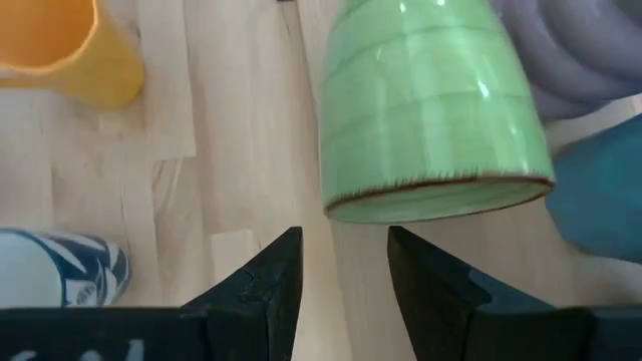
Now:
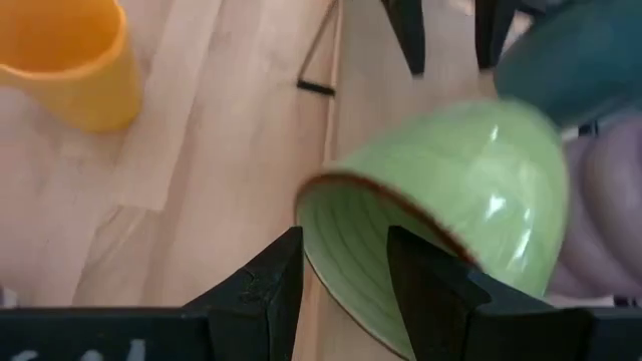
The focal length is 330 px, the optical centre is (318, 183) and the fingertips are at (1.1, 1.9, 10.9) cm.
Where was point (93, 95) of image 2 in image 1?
[100, 71]
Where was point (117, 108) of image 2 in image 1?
[125, 77]
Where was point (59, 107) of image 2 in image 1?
[80, 92]
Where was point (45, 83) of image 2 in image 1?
[59, 72]
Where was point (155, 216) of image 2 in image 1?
[191, 160]
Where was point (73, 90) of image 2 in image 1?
[82, 72]
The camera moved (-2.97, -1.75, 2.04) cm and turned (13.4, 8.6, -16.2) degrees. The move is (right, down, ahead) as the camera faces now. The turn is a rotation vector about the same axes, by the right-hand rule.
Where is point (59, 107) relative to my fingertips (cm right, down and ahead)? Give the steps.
Match in image 1: (80, 92)
Lens distortion: small
Corrected for the turn = (80, 92) rotated by (-13.4, -8.6, 16.2) degrees = (42, 92)
Disparity in x = 42 - 59 = -17 px
Pixels from centre = 42 - 318 = -276 px
Depth = (focal length * move right - pixels from centre * move ahead) / disparity = (330 * (-2.97) - (-276) * 2.04) / (-17) = (-980.1 - (-563.04)) / (-17) = -417.06 / (-17) = 24.5 cm
Right of the camera ≈ -19.5 cm
Down from the camera ≈ -5.7 cm
Offset = (right, down, depth) - fingertips = (-19.5, -5.7, 24.5) - (1.1, 1.9, 10.9) = (-20.6, -7.6, 13.6) cm
Is that point where the fingertips would close? no
